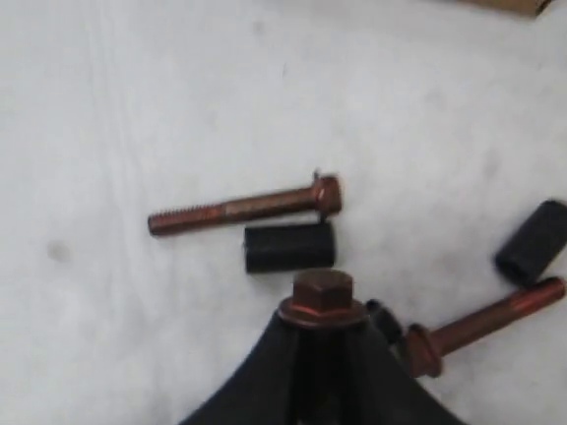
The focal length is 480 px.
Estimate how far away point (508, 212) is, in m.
0.172
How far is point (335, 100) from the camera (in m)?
0.172
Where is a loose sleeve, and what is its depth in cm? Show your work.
Position in the image: (290, 247)
Edge pixels: (244, 251), (335, 243)
Span in the image = √((335 - 244)² + (251 - 243)²) = 91 px
Actual span ≈ 3.0 cm
Distance from the camera = focal length · actual span / span in the image = 480 · 3.0 / 91 = 15.8 cm
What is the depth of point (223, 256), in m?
0.163
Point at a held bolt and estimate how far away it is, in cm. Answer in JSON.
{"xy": [324, 296], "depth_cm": 10.4}
